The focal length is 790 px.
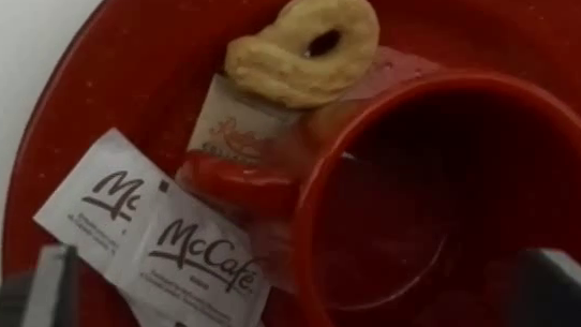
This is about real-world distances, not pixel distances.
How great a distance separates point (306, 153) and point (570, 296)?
0.097 metres

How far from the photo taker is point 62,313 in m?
0.123

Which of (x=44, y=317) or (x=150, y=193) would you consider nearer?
(x=44, y=317)

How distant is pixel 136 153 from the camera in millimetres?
262

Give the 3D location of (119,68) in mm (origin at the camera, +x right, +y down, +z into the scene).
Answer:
(-56, -32, 256)

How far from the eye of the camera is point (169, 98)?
0.269m

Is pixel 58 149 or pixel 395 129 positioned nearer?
pixel 58 149

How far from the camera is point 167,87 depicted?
0.267 metres

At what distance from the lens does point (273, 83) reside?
0.269 m

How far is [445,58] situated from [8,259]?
0.169 metres

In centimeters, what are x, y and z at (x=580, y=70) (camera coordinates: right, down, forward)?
(9.9, -3.2, 30.1)

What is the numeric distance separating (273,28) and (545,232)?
4.19 inches

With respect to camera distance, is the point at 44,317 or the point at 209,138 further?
the point at 209,138

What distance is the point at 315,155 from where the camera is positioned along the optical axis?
0.731 ft

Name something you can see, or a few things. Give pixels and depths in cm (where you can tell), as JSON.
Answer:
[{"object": "ring-shaped biscuit", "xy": [279, 69]}, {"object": "red handled mug", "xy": [451, 233], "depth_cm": 30.1}, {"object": "handle", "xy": [242, 184], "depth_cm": 22.2}, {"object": "beige paper packet", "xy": [236, 122], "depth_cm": 27.8}]

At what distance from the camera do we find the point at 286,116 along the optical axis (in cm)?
28.3

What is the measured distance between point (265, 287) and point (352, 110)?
8.3cm

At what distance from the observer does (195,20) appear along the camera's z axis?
26.5 cm
